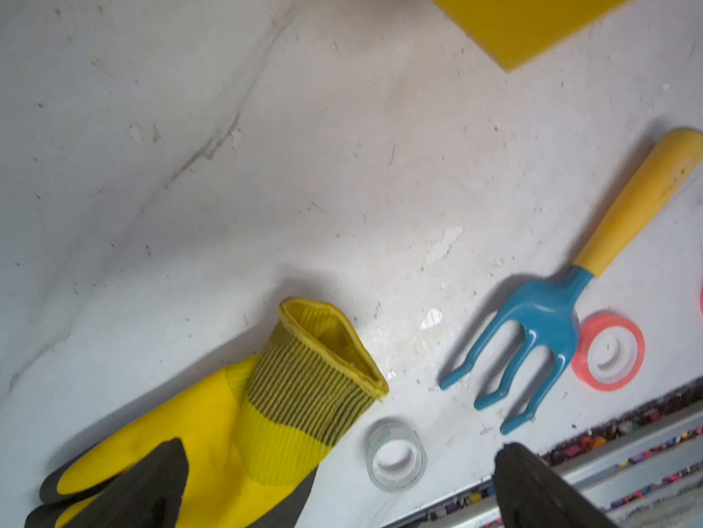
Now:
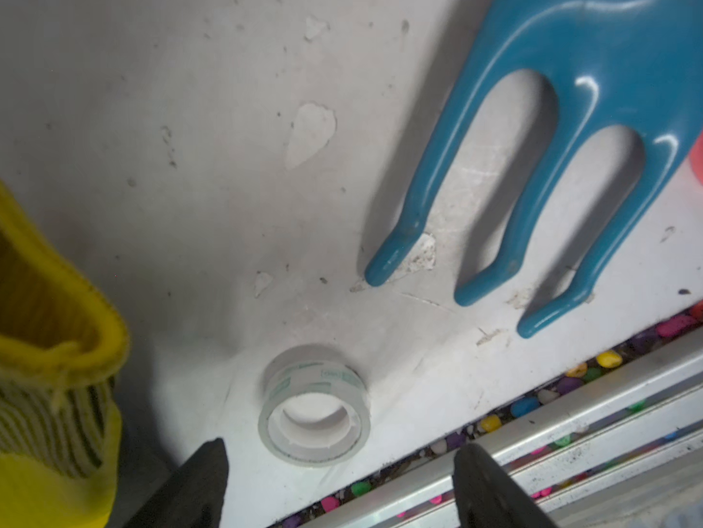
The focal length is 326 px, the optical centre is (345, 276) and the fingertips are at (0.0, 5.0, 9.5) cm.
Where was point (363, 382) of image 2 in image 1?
[421, 444]
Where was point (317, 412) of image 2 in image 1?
[390, 459]
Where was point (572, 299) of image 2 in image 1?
[526, 417]
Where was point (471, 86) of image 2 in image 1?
[498, 321]
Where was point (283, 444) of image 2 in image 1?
[375, 474]
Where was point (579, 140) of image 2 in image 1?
[531, 347]
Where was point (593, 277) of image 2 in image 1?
[535, 407]
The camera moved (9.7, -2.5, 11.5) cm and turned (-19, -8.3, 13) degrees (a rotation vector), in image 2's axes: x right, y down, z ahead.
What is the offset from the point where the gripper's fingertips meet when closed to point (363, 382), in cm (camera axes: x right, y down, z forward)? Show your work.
In image 1: (421, 444)
Lens distortion: small
With the camera's turn undone = (421, 444) rotated by (19, 8.3, -13) degrees = (486, 304)
Parallax in x = 486 - 363 = 123 px
Pixels from centre = 486 - 345 = 141 px
Depth = (focal length * move right - pixels from centre * move ahead) / parallax = (326 * 9.7 - 141 * 11.5) / 123 = (3162.2 - 1621.5) / 123 = 1540.7 / 123 = 12.5 cm
Right of the camera ~ 0.7 cm
Down from the camera ~ 3.8 cm
From the fingertips = (right, down, depth) - fingertips = (0.7, 3.8, 12.5) - (0.0, 5.0, 9.5) = (0.7, -1.2, 3.0) cm
If I closed now, would that point be between the fingertips? no
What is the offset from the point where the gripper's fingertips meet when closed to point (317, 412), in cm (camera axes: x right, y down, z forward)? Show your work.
In image 1: (390, 459)
Lens distortion: small
With the camera's turn undone = (390, 459) rotated by (19, 8.3, -13) degrees = (457, 322)
Parallax in x = 457 - 317 = 140 px
Pixels from centre = 457 - 345 = 112 px
Depth = (focal length * move right - pixels from centre * move ahead) / parallax = (326 * 9.7 - 112 * 11.5) / 140 = (3162.2 - 1288) / 140 = 1874.2 / 140 = 13.4 cm
Right of the camera ~ -1.1 cm
Down from the camera ~ 5.2 cm
From the fingertips = (right, down, depth) - fingertips = (-1.1, 5.2, 13.4) - (0.0, 5.0, 9.5) = (-1.1, 0.2, 3.9) cm
If I closed now, would that point be between the fingertips? no
